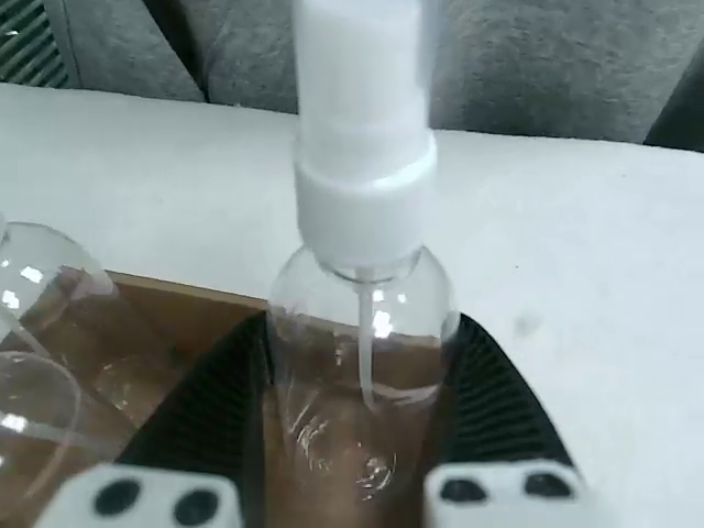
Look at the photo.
The distance between the lens and the spot at 579,389 is 0.200 metres.
The camera sees the spot at 140,226 at a depth of 0.254 metres.
Between the spot at 125,196 and the spot at 189,298, the greater distance from the camera belongs to the spot at 125,196.
The spot at 206,402 sits 0.096 metres from the camera.
The distance from the camera to the spot at 435,218 is 0.254 metres.
A string stretched from the spot at 579,389 to the spot at 140,226 would measure 0.219 metres.
The scene depth at the spot at 559,178 is 0.268 metres.
Going straight from the spot at 559,178 to the spot at 435,218 covers 0.073 metres.
